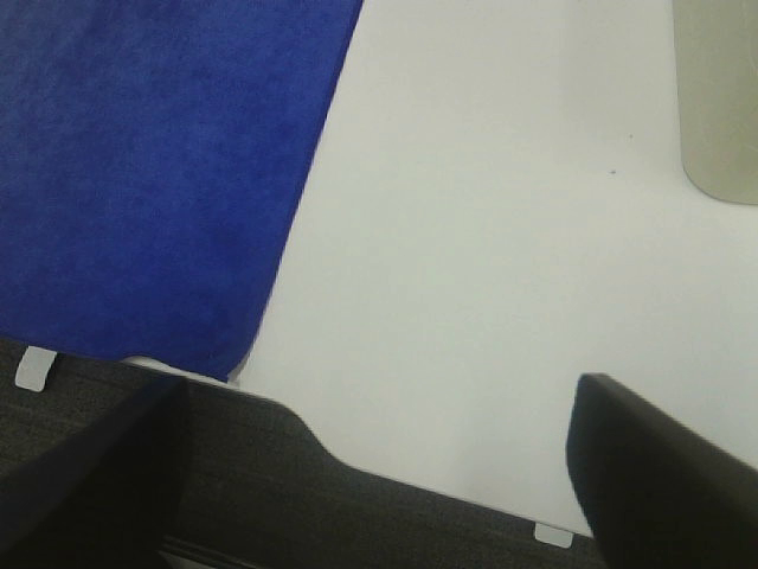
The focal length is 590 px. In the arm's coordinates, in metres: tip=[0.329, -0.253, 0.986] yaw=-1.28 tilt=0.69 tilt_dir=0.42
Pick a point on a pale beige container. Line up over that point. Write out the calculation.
Pale beige container: pixel (720, 101)
Going straight down, the gripper lands at: (412, 447)
Offset right in the picture ≈ 0.191 m
Offset up in the picture ≈ 0.200 m
Picture right, in the arm's axes = (cos(yaw), sin(yaw)) = (cos(-1.28), sin(-1.28)) = (0.287, -0.958)
Picture up, in the arm's axes = (-sin(yaw), cos(yaw)) = (0.958, 0.287)
Move = offset right × picture right + offset up × picture up = 0.191 × (0.287, -0.958) + 0.200 × (0.958, 0.287) = (0.246, -0.126) m
Goal = tip + move = (0.329, -0.253) + (0.246, -0.126) = (0.575, -0.379) m
Distance to move = √(0.246² + (-0.126)²) = 0.276 m
Already lined up (within 0.02 m)? 0.276 ≥ 0.02, so no
